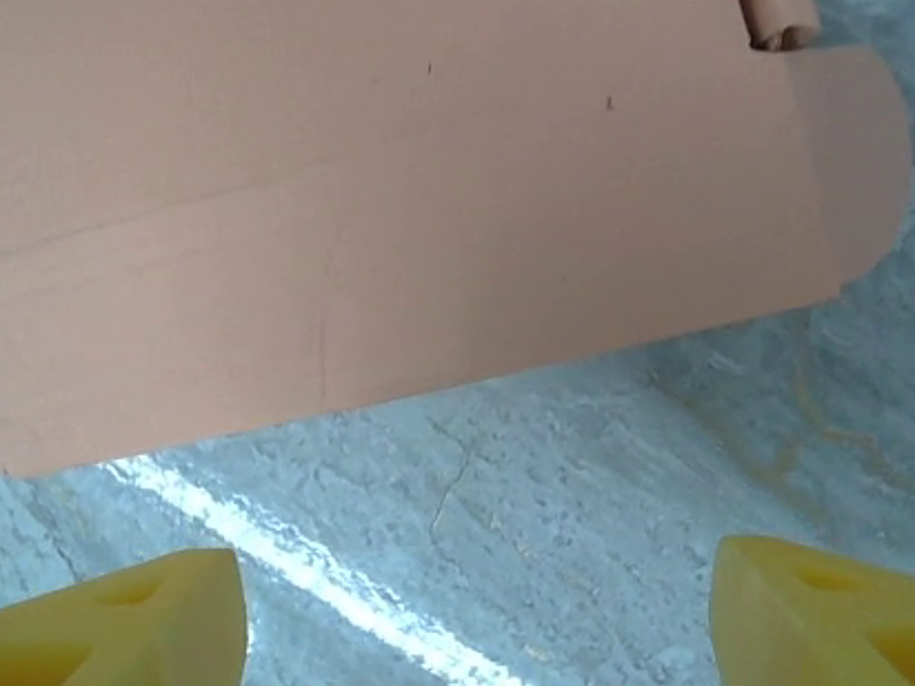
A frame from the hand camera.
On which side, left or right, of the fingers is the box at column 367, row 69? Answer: left
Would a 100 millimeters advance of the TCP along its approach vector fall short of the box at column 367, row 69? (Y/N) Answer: N
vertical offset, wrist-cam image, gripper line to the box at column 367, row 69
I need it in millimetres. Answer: up 39
